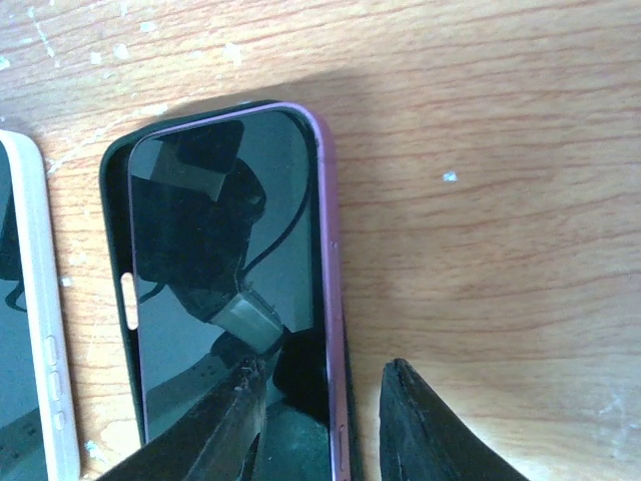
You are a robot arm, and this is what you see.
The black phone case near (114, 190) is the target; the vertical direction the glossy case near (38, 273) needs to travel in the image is up.
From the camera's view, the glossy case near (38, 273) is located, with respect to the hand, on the left.
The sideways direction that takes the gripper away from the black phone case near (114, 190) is right.
